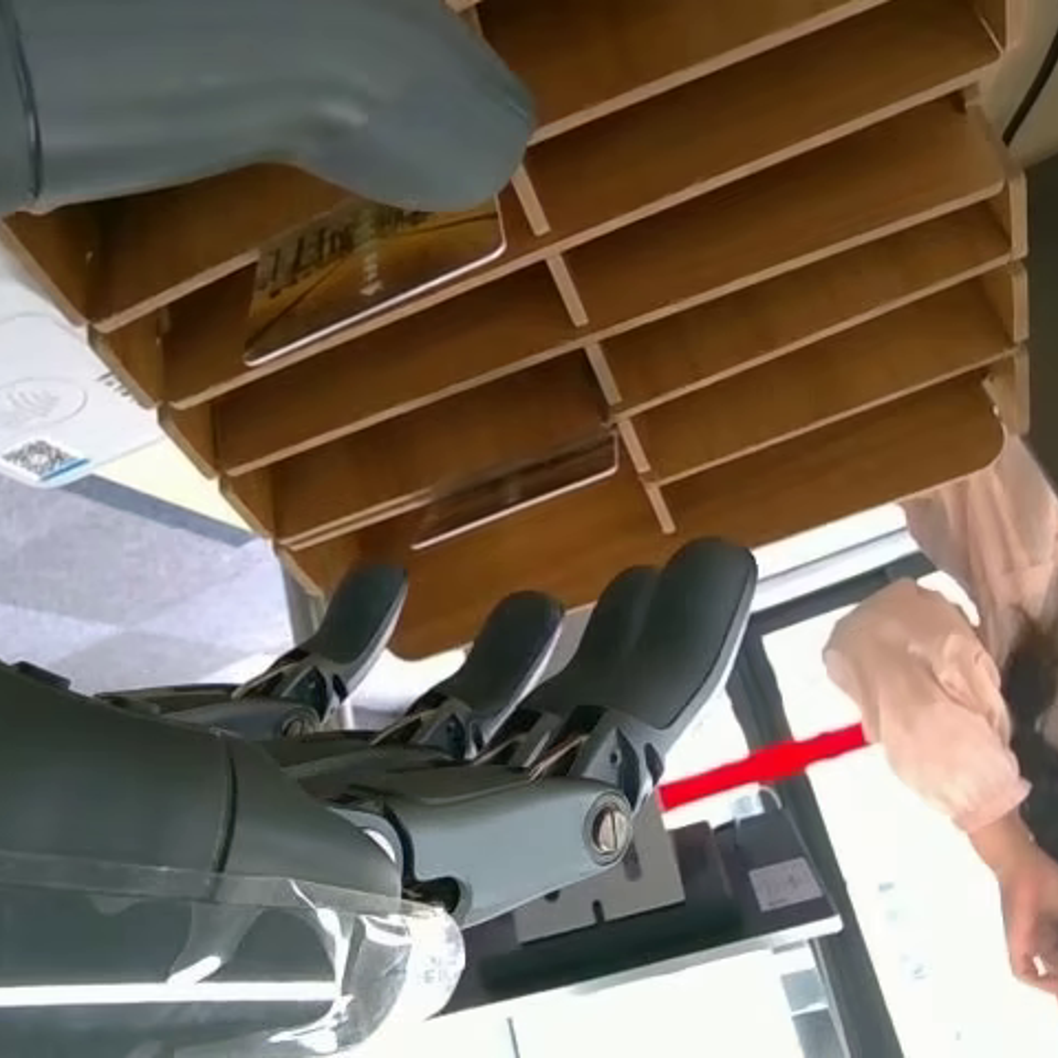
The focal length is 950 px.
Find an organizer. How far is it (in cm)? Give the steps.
Position in the image: (743, 309)
Opposite edges: (164, 420), (999, 145)
Size in the image = √((999 - 164)² + (420 - 145)²) = 879 px
Actual size ≈ 20.1 cm
Depth = focal length × actual size / size in the image = 950 × 20.1 / 879 = 21.7 cm
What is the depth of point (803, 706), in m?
3.399
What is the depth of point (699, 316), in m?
0.237
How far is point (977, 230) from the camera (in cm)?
22.0
